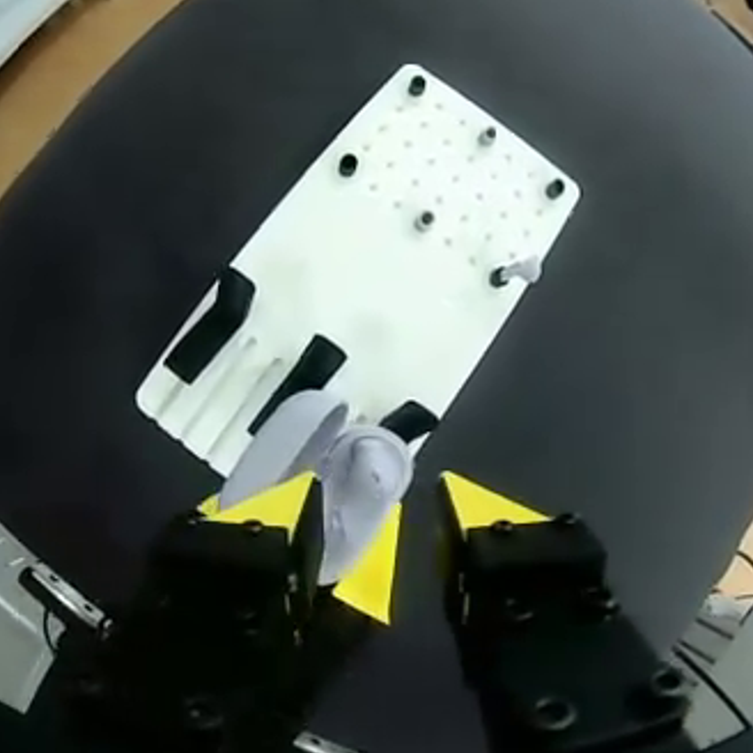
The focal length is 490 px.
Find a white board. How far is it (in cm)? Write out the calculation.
Position in the image: (343, 265)
Endpoints: (265, 223), (465, 380)
Apparent size = sqrt((465 - 265)**2 + (380 - 223)**2) = 254 px
Real size ~ 15.8 cm
Distance from the camera = focal length * real size / apparent size = 490 * 15.8 / 254 = 30.5 cm
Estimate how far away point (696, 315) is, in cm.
34.2
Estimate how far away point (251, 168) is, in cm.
30.0
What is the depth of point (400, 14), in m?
0.335
